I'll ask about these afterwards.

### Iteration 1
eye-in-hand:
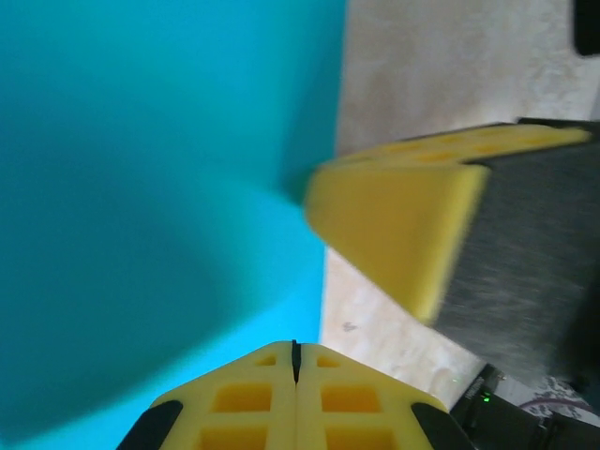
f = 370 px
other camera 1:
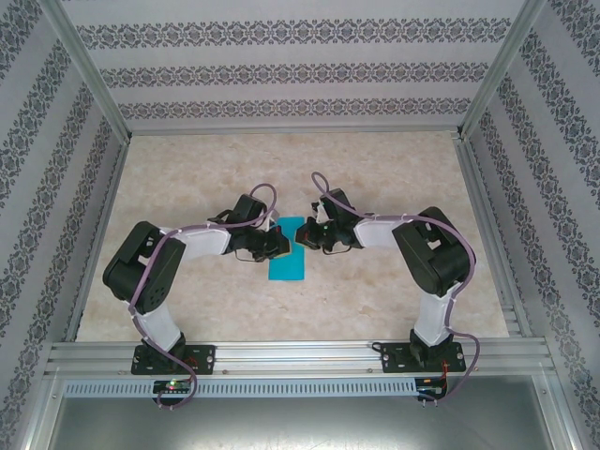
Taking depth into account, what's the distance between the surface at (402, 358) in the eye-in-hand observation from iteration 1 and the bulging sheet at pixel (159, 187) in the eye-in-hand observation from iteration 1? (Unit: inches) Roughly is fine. 8 in
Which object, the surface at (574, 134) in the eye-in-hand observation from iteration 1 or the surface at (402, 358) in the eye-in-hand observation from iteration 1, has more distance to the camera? The surface at (402, 358) in the eye-in-hand observation from iteration 1

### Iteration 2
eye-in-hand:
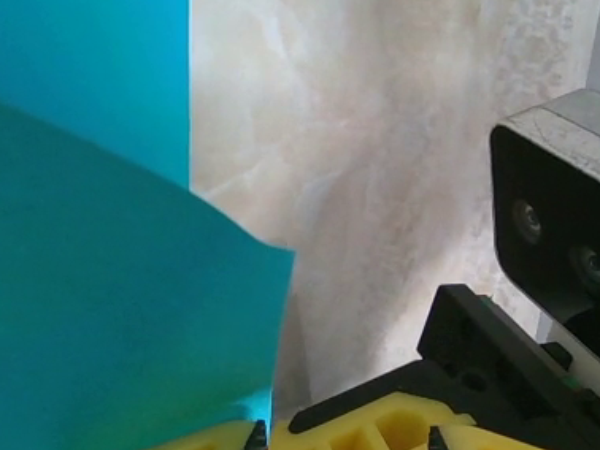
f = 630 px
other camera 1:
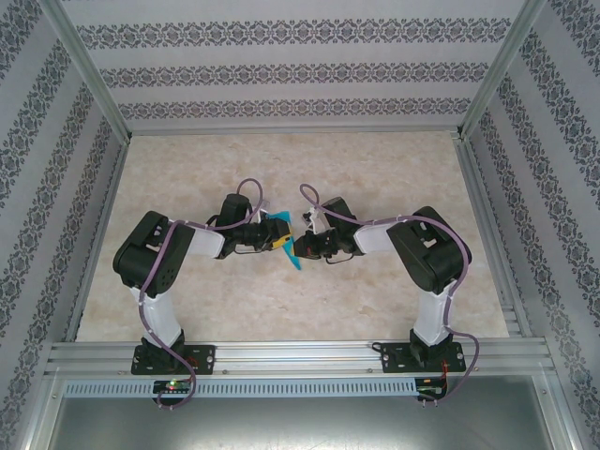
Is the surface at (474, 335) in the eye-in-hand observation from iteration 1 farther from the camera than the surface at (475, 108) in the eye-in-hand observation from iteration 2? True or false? False
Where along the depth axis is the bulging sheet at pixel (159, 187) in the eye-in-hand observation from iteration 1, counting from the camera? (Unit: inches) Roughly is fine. 3 in
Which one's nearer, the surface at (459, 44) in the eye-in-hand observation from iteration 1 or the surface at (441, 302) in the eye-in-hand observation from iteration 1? The surface at (441, 302) in the eye-in-hand observation from iteration 1
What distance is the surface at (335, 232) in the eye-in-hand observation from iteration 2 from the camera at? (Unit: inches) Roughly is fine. 7 in
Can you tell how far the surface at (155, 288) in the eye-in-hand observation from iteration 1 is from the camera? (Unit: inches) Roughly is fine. 4 in
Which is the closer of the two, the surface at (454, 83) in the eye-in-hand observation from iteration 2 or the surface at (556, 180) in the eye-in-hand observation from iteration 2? The surface at (556, 180) in the eye-in-hand observation from iteration 2
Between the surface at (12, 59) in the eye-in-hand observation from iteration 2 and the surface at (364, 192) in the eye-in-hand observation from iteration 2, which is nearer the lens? The surface at (12, 59) in the eye-in-hand observation from iteration 2
